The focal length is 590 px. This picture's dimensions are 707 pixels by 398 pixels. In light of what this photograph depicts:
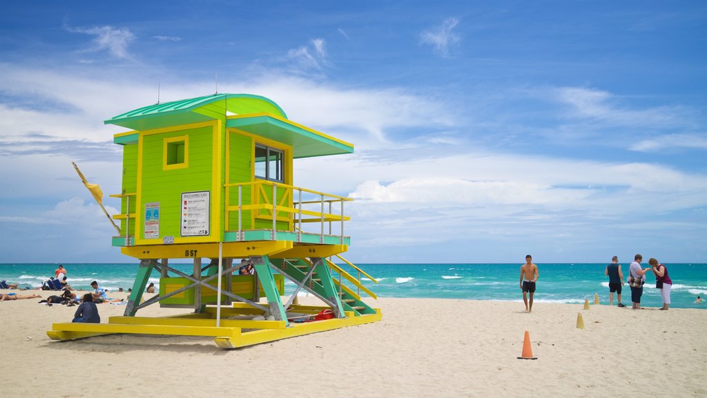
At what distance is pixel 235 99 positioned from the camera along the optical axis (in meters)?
14.8

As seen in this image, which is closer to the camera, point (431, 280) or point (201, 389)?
point (201, 389)

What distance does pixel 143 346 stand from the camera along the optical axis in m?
13.2

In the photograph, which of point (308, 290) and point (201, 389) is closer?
point (201, 389)

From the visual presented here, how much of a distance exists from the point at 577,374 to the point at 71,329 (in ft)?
37.3

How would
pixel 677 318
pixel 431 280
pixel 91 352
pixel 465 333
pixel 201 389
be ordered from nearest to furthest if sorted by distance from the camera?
pixel 201 389 → pixel 91 352 → pixel 465 333 → pixel 677 318 → pixel 431 280

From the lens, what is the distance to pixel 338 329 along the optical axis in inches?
610

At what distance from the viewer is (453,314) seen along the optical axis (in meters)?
20.7

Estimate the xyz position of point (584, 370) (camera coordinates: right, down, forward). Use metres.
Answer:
(4.07, 3.01, 10.46)

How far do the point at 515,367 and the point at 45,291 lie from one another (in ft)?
103

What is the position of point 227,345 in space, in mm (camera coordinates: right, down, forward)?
(-2567, 2975, 12102)

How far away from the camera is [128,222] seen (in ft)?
49.0

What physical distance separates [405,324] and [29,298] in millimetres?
20491

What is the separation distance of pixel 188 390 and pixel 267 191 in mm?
7004

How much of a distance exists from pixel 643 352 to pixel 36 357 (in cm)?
1253

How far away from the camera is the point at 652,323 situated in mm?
17297

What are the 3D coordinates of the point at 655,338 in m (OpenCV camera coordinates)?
(7.20, 3.33, 14.16)

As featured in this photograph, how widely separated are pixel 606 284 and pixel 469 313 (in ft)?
152

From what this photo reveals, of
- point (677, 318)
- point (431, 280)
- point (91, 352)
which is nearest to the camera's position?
point (91, 352)

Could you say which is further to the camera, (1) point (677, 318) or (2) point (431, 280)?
(2) point (431, 280)

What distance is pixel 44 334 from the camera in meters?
15.7

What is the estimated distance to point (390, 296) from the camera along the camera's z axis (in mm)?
48375

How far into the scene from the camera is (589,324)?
56.1 feet
